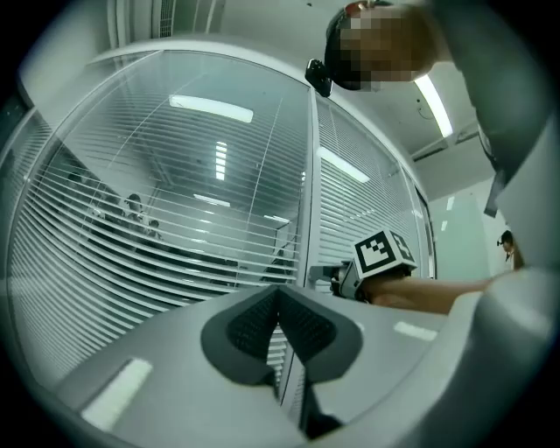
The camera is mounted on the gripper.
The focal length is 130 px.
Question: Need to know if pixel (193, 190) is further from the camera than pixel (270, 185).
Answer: No

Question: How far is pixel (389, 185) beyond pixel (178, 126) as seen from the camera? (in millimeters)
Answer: Roughly 472mm

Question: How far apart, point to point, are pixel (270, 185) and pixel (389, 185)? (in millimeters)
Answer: Roughly 914mm

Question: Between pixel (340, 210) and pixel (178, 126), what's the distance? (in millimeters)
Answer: Roughly 618mm

